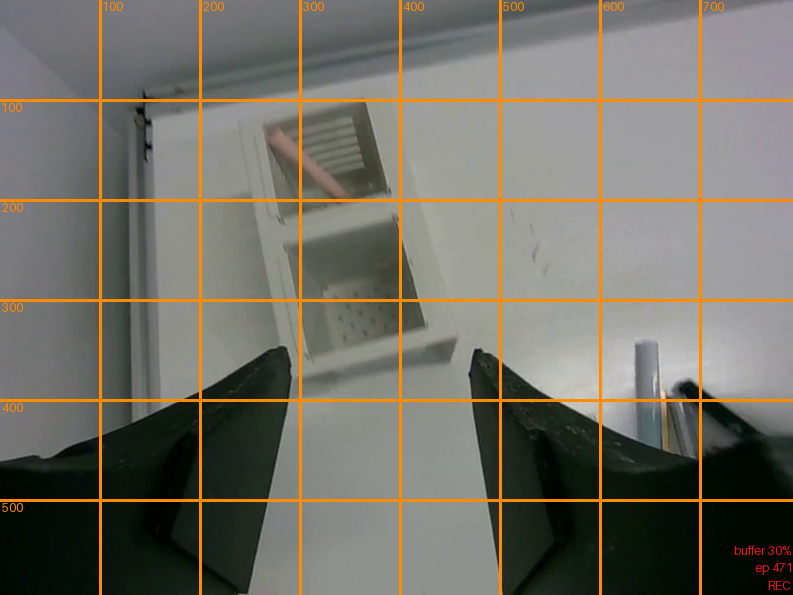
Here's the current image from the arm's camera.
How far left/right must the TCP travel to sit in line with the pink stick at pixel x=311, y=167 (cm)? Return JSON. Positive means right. {"right_cm": -5.7}
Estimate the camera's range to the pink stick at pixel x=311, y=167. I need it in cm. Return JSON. {"estimate_cm": 35.6}
